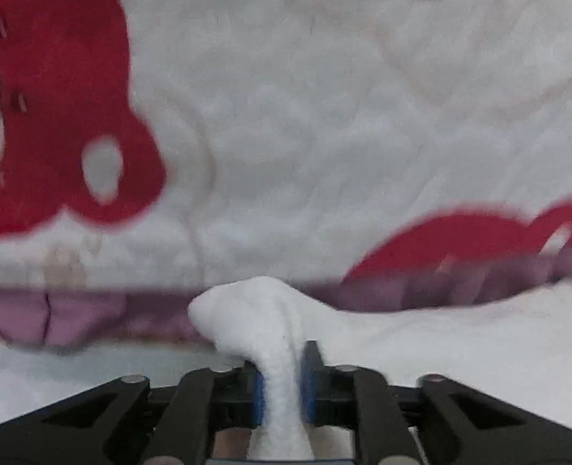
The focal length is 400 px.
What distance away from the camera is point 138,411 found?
0.275ft

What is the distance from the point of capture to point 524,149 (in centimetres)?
21.9

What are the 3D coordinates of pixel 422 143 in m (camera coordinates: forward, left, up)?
(0.220, -0.079, 0.052)

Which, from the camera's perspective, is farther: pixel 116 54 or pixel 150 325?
pixel 150 325

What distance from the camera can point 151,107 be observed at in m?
0.209

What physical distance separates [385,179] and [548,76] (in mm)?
129

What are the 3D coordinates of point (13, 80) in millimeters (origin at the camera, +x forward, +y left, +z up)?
(193, 166, 98)

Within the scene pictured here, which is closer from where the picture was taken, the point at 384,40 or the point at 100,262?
the point at 384,40

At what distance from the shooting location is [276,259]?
251mm

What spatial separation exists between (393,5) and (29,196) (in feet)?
0.825

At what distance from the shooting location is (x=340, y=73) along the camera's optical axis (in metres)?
0.203

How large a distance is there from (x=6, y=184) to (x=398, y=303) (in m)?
0.282

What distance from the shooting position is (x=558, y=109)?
20.6 centimetres

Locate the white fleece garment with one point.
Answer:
(489, 355)

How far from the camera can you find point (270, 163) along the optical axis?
226 millimetres

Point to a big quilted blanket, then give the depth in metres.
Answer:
(275, 113), 0.213 metres

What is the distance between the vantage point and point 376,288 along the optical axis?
10.25 inches

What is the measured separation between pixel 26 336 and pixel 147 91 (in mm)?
190

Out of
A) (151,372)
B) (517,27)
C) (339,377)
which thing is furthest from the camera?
(151,372)
